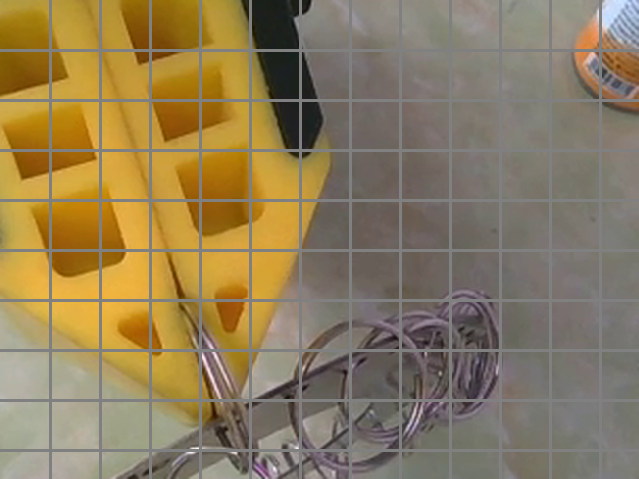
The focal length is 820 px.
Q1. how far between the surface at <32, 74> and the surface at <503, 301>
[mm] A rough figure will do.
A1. Estimated: 283 mm.

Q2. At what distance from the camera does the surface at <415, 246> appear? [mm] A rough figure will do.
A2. That's 366 mm.

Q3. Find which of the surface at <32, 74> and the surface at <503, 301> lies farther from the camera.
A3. It's the surface at <503, 301>.

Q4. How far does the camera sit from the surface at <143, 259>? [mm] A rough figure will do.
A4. Looks like 103 mm.

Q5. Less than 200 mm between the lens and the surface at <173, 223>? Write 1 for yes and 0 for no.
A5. 1

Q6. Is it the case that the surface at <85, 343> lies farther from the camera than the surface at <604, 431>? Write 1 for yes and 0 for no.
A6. 0

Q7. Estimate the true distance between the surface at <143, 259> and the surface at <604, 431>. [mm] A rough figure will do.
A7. My estimate is 285 mm.

